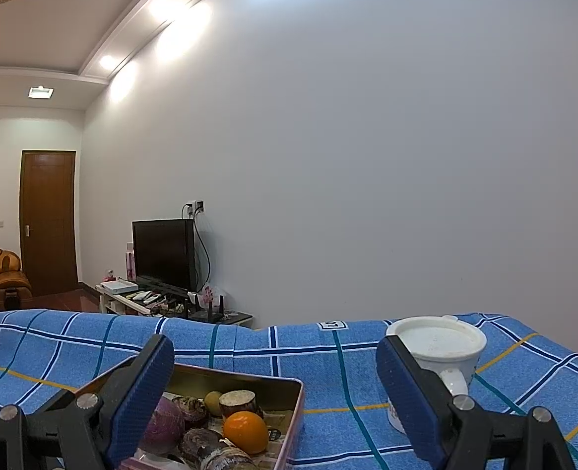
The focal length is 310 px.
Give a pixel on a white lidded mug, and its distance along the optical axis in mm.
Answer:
(439,352), 219 mm

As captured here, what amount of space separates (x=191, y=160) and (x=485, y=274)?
1.84 meters

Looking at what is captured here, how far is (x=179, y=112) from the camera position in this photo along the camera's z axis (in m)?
2.08

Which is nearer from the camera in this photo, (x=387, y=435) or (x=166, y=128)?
(x=387, y=435)

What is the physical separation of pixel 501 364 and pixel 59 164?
499.5 centimetres

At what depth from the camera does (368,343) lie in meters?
0.35

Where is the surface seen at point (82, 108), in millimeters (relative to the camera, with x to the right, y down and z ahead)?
(-3134, -2037, 3619)

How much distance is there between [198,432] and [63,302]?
406.4cm

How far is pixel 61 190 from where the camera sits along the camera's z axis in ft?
11.62

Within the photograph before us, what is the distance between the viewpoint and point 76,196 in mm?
3731

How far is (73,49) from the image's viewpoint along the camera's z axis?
7.651 ft

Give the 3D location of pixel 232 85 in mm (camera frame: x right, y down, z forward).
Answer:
(-340, -950, 1738)

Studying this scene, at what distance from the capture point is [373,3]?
3.801 feet

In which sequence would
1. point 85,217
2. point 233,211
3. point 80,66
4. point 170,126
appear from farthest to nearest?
point 85,217 → point 80,66 → point 170,126 → point 233,211

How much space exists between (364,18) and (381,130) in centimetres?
62.6

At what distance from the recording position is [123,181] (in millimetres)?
2669

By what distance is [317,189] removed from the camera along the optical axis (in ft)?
4.66

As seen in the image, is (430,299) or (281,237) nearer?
(430,299)
